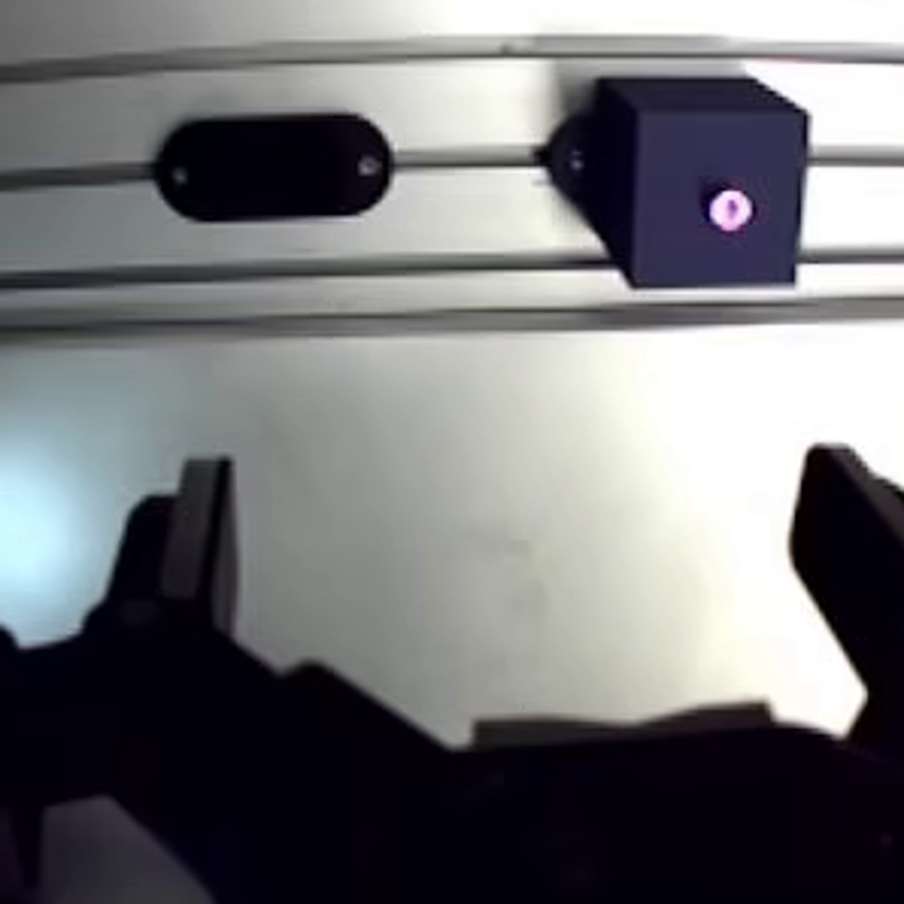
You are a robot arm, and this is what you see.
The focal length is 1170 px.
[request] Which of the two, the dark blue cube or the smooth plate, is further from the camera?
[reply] the smooth plate
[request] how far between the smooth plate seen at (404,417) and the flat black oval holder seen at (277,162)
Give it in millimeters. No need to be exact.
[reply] 142mm
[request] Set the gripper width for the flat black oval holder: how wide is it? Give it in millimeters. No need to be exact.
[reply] 45mm
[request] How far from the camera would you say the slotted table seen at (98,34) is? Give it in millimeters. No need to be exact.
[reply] 493mm
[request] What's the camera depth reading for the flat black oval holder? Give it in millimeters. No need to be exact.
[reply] 501mm
